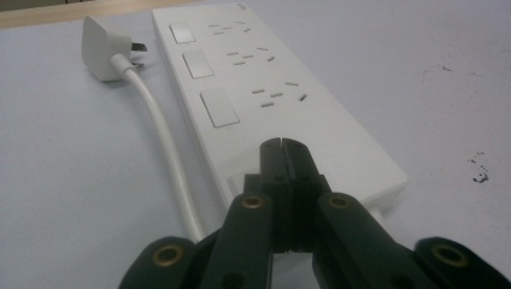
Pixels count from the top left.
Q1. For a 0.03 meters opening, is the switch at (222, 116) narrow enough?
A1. yes

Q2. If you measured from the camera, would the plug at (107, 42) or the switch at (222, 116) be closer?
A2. switch

